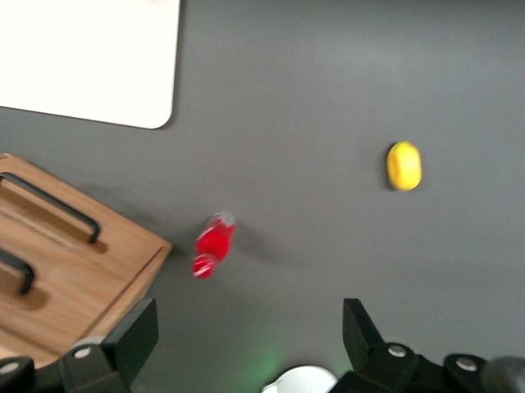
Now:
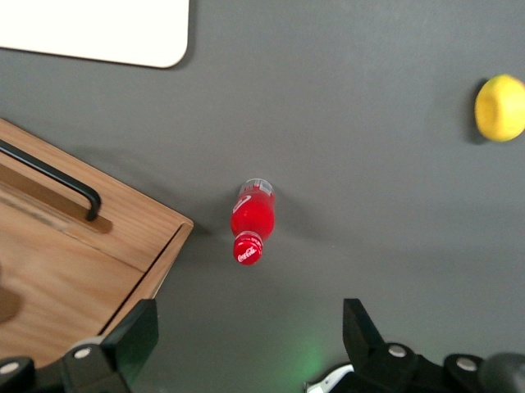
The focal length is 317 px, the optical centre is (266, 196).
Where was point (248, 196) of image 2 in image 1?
[211, 227]
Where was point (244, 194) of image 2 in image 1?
[208, 225]
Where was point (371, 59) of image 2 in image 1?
[308, 126]
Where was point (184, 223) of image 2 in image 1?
[164, 245]
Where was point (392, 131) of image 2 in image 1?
[326, 179]
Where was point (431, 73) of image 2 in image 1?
[353, 137]
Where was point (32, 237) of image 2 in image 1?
[52, 254]
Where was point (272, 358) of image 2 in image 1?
[235, 360]
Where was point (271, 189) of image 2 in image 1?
[233, 221]
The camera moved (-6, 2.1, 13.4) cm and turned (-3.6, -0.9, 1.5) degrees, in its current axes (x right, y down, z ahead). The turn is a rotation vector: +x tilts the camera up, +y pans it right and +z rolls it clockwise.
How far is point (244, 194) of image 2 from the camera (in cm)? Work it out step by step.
Match in image 1: (208, 225)
Lens distortion: small
With the camera's turn undone = (208, 225) rotated by (3.6, 0.9, -1.5) degrees = (214, 206)
Shift in x = 214 − 244 = -30 px
Pixels from centre = 214 − 266 = -52 px
Depth = (focal length × move right − pixels from centre × move ahead) ÷ shift = (317 × (-6) − (-52) × 13.4) ÷ (-30) = (-1902 − (-696.8)) ÷ (-30) = -1205.2 ÷ (-30) = 40.2 cm
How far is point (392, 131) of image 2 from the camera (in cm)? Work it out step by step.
Match in image 1: (326, 179)
Lens distortion: small
With the camera's turn undone = (326, 179) rotated by (3.6, 0.9, -1.5) degrees = (331, 157)
Shift in x = 331 − 392 = -61 px
Pixels from centre = 331 − 266 = 65 px
Depth = (focal length × move right − pixels from centre × move ahead) ÷ shift = (317 × (-6) − 65 × 13.4) ÷ (-61) = (-1902 − 871) ÷ (-61) = -2773 ÷ (-61) = 45.5 cm
